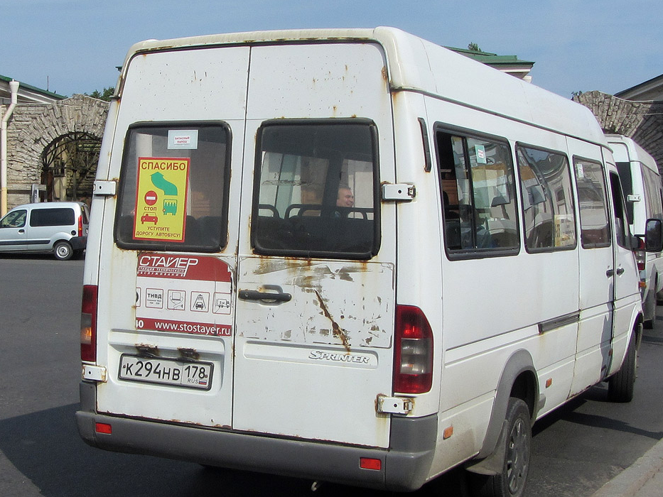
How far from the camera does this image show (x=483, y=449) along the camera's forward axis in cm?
418

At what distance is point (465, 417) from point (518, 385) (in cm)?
87

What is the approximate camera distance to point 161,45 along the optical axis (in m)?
4.20

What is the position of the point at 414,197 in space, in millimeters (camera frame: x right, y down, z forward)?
(371, -230, 3604)

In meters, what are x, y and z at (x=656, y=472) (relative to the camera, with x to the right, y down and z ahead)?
(1.95, 1.35, 4.86)

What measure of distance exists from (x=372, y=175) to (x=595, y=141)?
3328 millimetres

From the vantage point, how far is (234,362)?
12.8 feet

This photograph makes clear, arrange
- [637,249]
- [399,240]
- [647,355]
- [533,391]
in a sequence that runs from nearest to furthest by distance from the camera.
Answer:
1. [399,240]
2. [533,391]
3. [637,249]
4. [647,355]

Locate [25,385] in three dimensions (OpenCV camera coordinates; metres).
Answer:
(-2.87, 1.29, 7.55)

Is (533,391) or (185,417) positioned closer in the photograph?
(185,417)

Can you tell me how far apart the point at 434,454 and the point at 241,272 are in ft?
4.07

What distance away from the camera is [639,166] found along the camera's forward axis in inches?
446

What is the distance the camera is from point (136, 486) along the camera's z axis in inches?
193

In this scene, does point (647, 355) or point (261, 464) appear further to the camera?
point (647, 355)

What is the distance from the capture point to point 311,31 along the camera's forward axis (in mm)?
3875

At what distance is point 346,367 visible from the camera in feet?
12.1

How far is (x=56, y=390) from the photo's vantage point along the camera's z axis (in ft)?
24.1

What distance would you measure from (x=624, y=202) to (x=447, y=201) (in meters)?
3.59

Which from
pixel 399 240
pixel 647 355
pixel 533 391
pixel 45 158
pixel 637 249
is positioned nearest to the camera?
pixel 399 240

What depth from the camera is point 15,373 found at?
808 cm

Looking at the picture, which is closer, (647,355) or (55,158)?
(647,355)

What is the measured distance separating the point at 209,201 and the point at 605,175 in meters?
3.75

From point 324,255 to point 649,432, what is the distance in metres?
3.89
